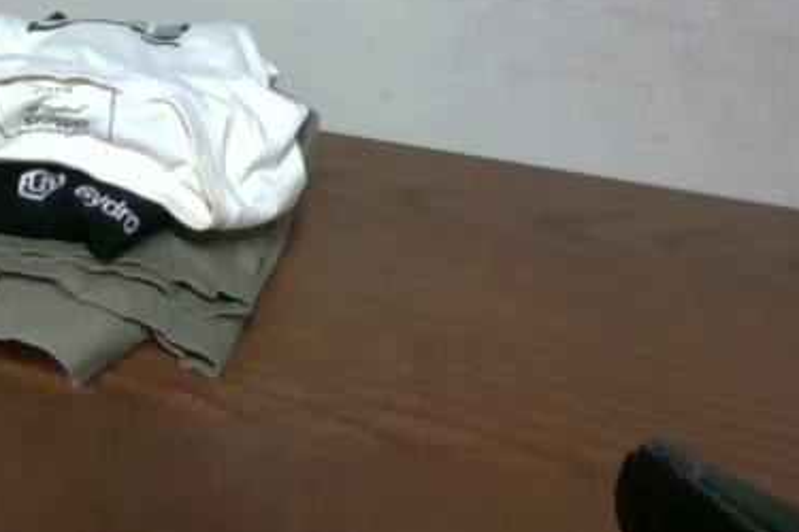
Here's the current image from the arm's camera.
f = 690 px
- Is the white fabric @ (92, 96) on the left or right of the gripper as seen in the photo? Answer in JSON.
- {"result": "left"}
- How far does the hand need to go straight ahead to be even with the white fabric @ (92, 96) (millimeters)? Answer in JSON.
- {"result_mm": 280}
